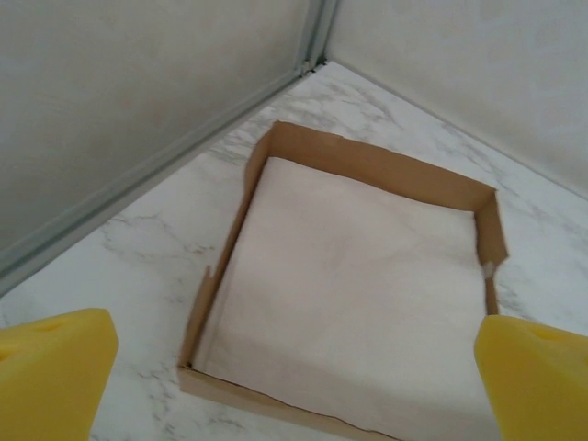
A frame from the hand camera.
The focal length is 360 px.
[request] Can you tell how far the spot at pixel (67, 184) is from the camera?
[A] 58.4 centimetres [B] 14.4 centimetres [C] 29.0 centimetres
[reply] C
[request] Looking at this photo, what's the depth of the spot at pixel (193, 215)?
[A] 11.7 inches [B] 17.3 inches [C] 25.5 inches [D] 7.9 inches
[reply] A
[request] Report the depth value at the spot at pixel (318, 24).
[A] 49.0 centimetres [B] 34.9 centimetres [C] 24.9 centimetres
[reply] A
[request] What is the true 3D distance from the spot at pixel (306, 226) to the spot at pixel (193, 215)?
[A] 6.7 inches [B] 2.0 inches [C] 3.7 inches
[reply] C
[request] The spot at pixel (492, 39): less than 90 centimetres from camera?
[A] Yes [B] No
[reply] A
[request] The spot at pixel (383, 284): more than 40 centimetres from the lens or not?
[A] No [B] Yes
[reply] A
